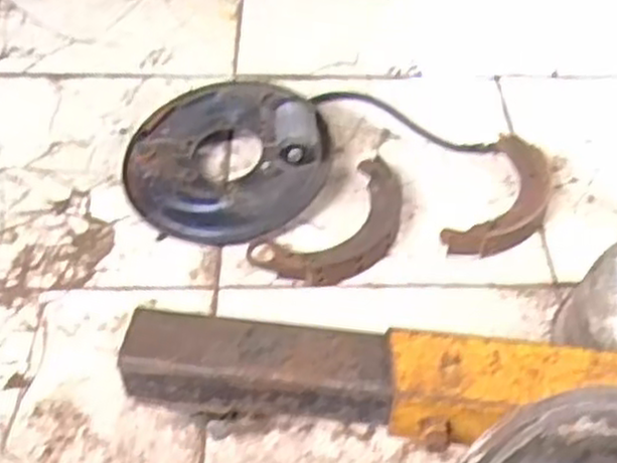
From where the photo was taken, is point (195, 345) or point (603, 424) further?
point (195, 345)

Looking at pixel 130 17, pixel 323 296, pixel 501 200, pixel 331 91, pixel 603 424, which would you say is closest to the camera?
pixel 603 424

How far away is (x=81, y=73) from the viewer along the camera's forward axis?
1.134 metres

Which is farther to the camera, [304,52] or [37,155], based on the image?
[304,52]

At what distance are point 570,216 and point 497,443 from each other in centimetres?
61.8

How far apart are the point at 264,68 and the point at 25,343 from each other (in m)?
0.542

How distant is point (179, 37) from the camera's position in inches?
47.29

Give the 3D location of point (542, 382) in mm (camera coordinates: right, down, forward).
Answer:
(195, 126, 635)

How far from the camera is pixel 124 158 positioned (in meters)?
1.020

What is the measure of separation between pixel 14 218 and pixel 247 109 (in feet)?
1.070

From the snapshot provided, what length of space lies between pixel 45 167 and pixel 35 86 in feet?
0.542

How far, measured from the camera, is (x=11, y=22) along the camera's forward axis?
47.70 inches

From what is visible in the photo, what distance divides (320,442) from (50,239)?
1.393 ft

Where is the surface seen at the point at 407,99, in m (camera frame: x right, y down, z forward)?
(0.143, -0.192, 1.106)

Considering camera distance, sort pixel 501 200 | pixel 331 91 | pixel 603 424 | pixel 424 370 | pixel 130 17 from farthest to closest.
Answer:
pixel 130 17 > pixel 331 91 > pixel 501 200 > pixel 424 370 > pixel 603 424

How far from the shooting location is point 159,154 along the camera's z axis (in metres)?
0.995

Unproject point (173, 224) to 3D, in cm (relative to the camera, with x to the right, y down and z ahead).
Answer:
(-16.6, -0.8, 95.2)

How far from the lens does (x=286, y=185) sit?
0.957 m

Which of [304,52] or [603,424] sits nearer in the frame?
[603,424]

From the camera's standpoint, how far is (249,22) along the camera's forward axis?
1231mm

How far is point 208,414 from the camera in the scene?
27.67 inches

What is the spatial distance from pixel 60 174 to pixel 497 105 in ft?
2.027

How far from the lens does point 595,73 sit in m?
1.159
